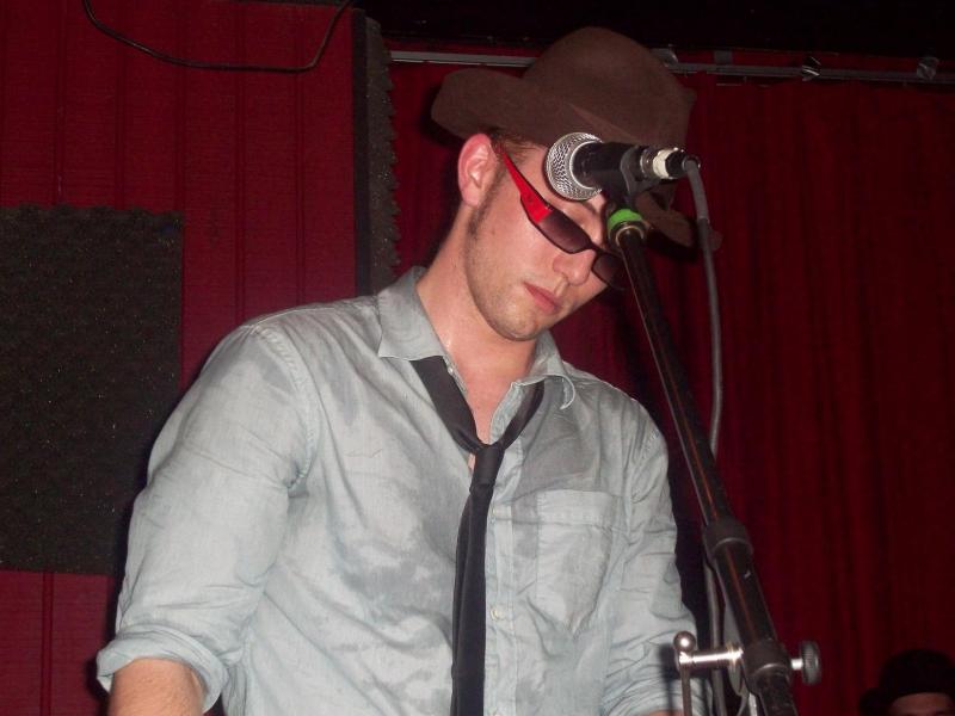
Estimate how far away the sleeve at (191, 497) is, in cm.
185.0
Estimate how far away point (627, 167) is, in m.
1.499
